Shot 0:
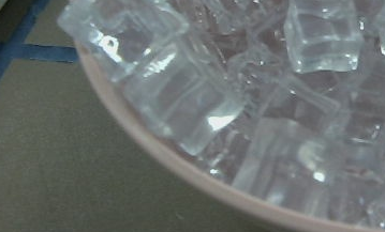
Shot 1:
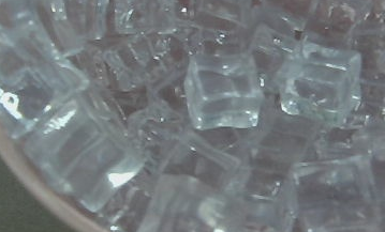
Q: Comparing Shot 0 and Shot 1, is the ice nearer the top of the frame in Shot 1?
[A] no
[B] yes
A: A
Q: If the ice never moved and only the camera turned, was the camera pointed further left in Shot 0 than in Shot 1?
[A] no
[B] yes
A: B
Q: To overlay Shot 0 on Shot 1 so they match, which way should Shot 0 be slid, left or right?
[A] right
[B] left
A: B
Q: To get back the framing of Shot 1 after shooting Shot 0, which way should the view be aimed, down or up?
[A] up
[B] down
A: A
